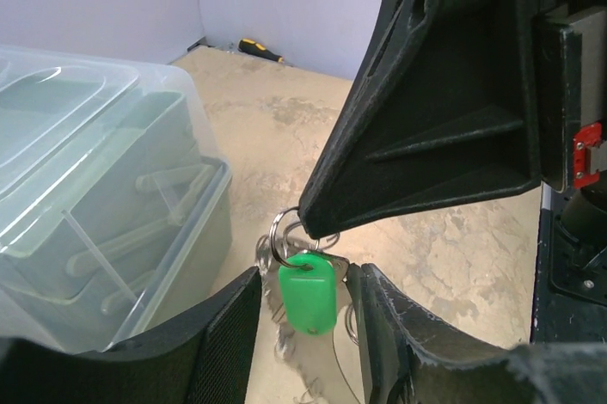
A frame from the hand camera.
the green key at 307,277 distance (gripper tips): 0.005 meters.
